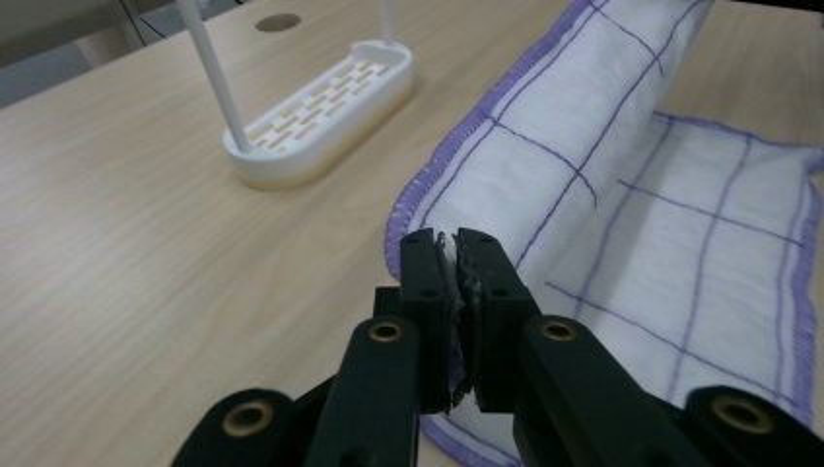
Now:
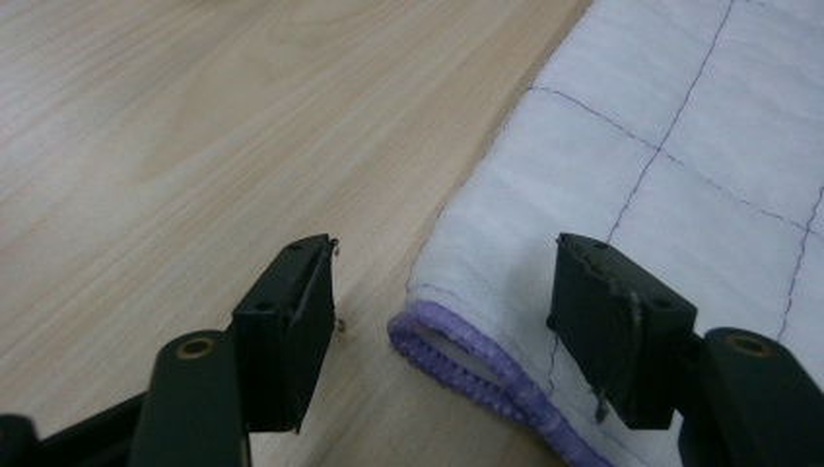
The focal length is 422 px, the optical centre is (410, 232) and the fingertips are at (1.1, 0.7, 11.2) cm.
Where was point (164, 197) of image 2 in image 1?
[266, 346]
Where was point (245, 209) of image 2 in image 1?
[323, 352]
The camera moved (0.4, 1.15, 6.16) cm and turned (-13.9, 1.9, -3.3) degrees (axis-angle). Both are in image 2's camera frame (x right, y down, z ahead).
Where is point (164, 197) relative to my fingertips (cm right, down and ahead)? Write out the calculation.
Match in image 1: (266, 346)
Lens distortion: small
Without the rotation = (266, 346) rotated by (13.9, -1.9, 3.3) degrees = (252, 233)
Shift in x = 252 − 164 = 88 px
Pixels from centre = 252 − 410 = -158 px
Depth = (focal length × move right − pixels from centre × move ahead) / shift = (422 × 0.4 − (-158) × 6.16) / 88 = (168.8 − (-973.28)) / 88 = 1142.08 / 88 = 13.0 cm
Right of the camera = (x − centre x) × depth / focal length = (164 − 410) × 13.0 / 422 = -7.6 cm
Down from the camera = (y − centre y) × depth / focal length = (197 − 232) × 13.0 / 422 = -1.1 cm
From the fingertips = (right, down, depth) − fingertips = (-7.6, -1.1, 13.0) − (1.1, 0.7, 11.2) = (-8.7, -1.8, 1.8) cm
Would closing now pinch that exact spot? no
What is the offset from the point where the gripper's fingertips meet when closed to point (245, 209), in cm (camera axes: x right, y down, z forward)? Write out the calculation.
Match in image 1: (323, 352)
Lens distortion: small
Without the rotation = (323, 352) rotated by (13.9, -1.9, 3.3) degrees = (308, 242)
Shift in x = 308 − 245 = 63 px
Pixels from centre = 308 − 410 = -102 px
Depth = (focal length × move right − pixels from centre × move ahead) / shift = (422 × 0.4 − (-102) × 6.16) / 63 = (168.8 − (-628.32)) / 63 = 797.12 / 63 = 12.7 cm
Right of the camera = (x − centre x) × depth / focal length = (245 − 410) × 12.7 / 422 = -5.0 cm
Down from the camera = (y − centre y) × depth / focal length = (209 − 232) × 12.7 / 422 = -0.7 cm
From the fingertips = (right, down, depth) − fingertips = (-5.0, -0.7, 12.7) − (1.1, 0.7, 11.2) = (-6.1, -1.4, 1.5) cm
Would closing now pinch that exact spot? no
